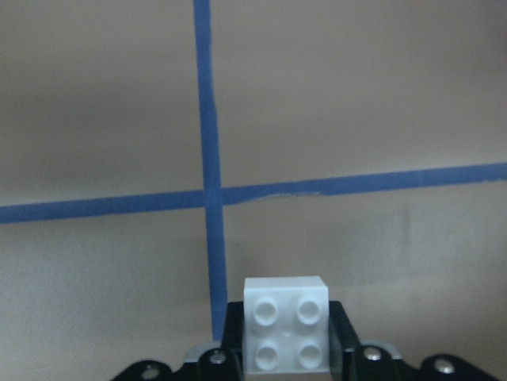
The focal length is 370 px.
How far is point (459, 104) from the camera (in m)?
0.21
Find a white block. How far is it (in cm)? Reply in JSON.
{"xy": [286, 340], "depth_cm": 13.1}
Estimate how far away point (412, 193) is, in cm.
21.0
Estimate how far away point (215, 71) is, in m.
0.21
